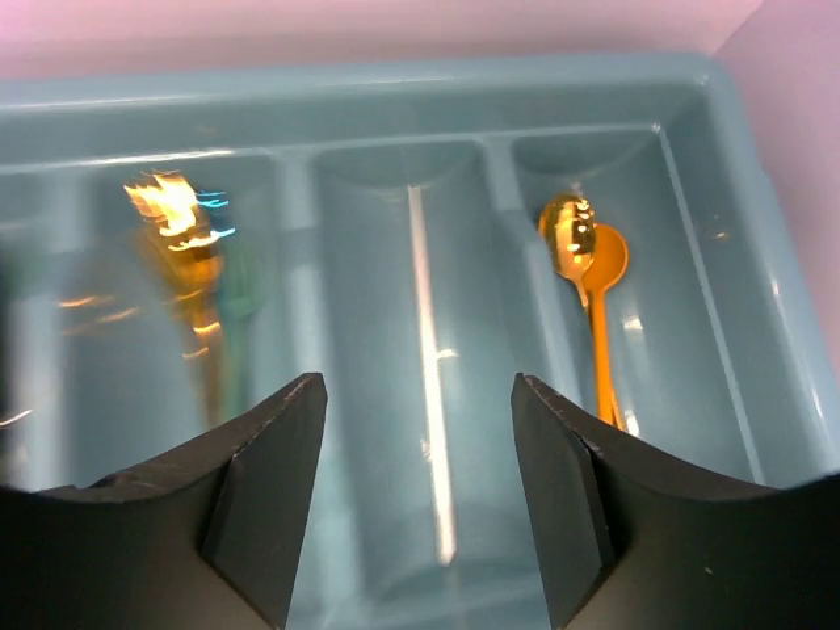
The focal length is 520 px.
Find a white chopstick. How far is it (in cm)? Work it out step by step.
Pixel: (431, 381)
Edges: (410, 186), (448, 565)
Apparent size = sqrt((448 - 410)^2 + (565 - 186)^2) = 381 px
Actual size: about 23.5 cm
Depth = focal length * actual size / apparent size = 520 * 23.5 / 381 = 32.1 cm
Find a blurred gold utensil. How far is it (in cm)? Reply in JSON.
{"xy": [197, 276], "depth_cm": 30.4}
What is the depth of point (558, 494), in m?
0.097
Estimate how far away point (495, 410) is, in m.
0.309
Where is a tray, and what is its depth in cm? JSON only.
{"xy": [394, 82], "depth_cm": 27.3}
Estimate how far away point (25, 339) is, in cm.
23.5
